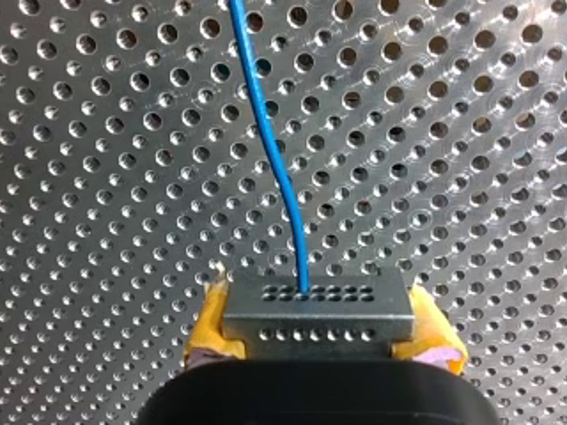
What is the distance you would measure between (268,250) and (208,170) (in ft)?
0.19

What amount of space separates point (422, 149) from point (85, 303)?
0.750ft

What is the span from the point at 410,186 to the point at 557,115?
7.6cm

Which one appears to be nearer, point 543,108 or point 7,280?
point 543,108

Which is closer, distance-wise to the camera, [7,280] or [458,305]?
[458,305]

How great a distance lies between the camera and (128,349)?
0.36 meters

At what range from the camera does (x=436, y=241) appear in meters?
0.29

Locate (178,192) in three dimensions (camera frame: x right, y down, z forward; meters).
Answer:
(-0.058, -0.011, 0.298)

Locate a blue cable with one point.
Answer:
[275,151]

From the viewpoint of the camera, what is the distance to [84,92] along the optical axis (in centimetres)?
27.0

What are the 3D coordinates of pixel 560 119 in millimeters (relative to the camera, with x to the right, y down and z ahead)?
(132, -44, 249)

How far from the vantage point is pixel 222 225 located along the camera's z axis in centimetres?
30.2

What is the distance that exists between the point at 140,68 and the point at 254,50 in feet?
0.18

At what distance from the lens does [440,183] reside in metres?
0.27

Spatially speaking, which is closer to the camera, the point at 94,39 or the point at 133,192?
the point at 94,39

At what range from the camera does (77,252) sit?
0.32 m

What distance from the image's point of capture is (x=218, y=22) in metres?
0.24

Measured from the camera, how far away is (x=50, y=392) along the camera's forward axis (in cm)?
39.7

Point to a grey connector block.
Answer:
[318,307]
